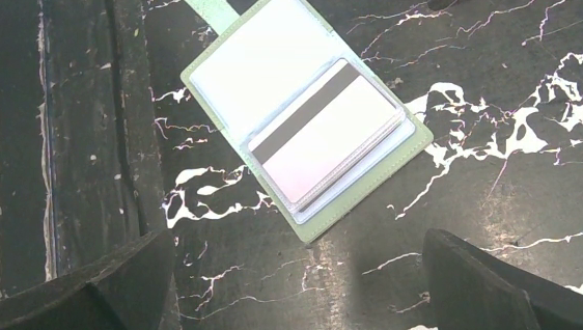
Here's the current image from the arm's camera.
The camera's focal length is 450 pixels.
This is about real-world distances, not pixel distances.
distance between the spot at pixel (332, 253) and the spot at pixel (163, 79): 18.7cm
dist the spot at pixel (31, 28) to the spot at pixel (515, 62): 39.5cm
distance camera to the spot at pixel (511, 319): 8.2cm
farthest of the spot at pixel (163, 79) and the spot at pixel (515, 62): the spot at pixel (163, 79)
